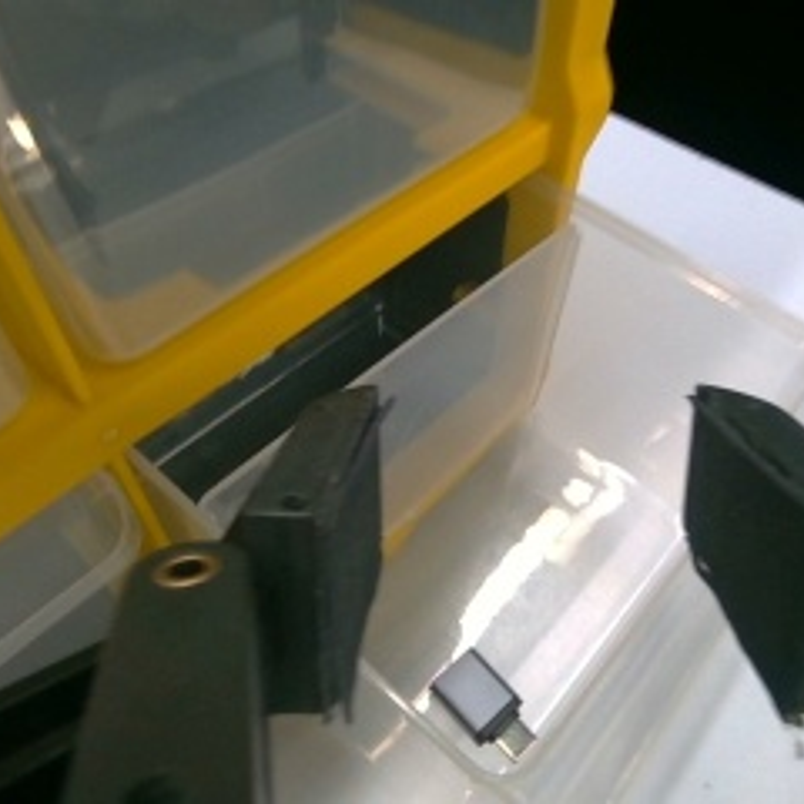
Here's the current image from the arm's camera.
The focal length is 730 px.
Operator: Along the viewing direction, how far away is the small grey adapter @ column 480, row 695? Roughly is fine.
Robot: 17 cm.
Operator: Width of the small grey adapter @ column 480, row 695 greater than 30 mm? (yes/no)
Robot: No.
